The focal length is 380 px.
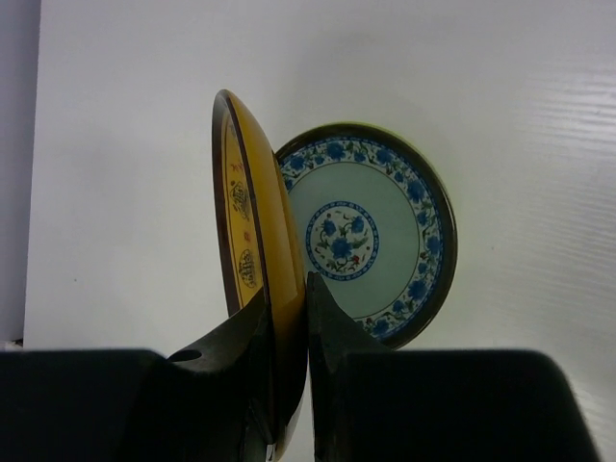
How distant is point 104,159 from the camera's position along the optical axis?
39.1 centimetres

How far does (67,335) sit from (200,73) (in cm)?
34.1

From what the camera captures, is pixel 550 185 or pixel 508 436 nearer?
pixel 508 436

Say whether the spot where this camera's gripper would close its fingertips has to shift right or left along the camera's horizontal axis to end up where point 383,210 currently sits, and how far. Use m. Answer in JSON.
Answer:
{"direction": "right", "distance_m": 0.051}

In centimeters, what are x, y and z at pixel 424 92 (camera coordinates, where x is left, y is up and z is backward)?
(-7.0, 8.6, -23.1)

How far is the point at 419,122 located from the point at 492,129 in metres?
0.04

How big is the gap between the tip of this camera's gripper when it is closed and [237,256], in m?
0.07

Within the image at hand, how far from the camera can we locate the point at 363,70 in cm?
24.9

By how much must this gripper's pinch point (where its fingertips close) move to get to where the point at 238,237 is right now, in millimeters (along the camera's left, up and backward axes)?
(33, 17, -56)

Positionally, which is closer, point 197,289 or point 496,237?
point 496,237

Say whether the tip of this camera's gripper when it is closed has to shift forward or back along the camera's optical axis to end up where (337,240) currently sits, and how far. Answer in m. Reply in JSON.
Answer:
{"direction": "forward", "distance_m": 0.104}

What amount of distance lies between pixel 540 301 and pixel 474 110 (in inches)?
4.49

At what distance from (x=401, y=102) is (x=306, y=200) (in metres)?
0.09

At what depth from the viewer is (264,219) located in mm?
114

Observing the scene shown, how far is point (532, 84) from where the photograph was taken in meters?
0.20

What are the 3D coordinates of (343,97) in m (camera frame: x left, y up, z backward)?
(-0.022, 0.092, -0.257)

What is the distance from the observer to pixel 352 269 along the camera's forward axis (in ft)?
0.82

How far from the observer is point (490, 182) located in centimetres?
21.6

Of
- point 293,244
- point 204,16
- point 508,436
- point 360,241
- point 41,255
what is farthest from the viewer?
point 41,255

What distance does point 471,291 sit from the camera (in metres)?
0.23

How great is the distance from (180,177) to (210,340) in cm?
28.0

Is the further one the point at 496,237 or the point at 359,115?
the point at 359,115

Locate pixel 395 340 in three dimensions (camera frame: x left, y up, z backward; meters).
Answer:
(-0.052, -0.064, -0.230)

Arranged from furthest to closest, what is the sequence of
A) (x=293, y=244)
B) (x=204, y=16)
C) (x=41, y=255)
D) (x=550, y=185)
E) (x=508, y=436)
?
(x=41, y=255)
(x=204, y=16)
(x=550, y=185)
(x=293, y=244)
(x=508, y=436)

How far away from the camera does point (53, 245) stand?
0.45 m

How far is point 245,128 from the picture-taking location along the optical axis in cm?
12.9

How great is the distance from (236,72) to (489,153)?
0.20 metres
